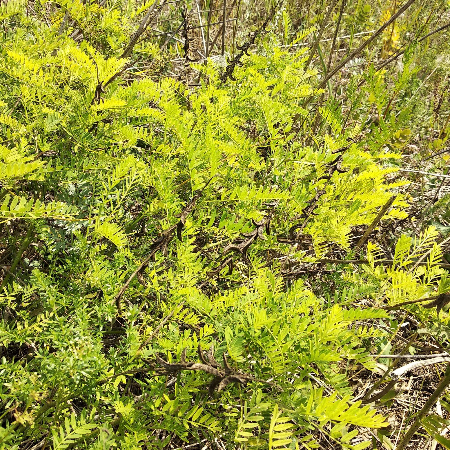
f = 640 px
Question: how far apart the surface at x=179, y=294 and the cluster of dried pods located at x=206, y=367
Use cm. Leave out the unit.
Answer: 10

Question: What's the z-distance of the surface at x=380, y=189 from the camera in cm? Leave out the unit.
Answer: 81

Question: How far into the scene is the brown dried stem with pods located at x=161, y=244, counting from the camera in cm? Leave out the unit.
Answer: 66

Question: If I drew a straight line from the brown dried stem with pods located at x=161, y=244 to the surface at x=178, y=295, how long would it be in cm? Leave out the unit.
Answer: 6

Question: Give me the range from the camera to the cluster of dried pods located at x=206, y=367. Use cm. Leave out the unit.
Answer: 55

Question: Give me the direct distance from the surface at x=17, y=62 to the surface at x=380, y=189. Use cm. Leave out the unit.
Answer: 46

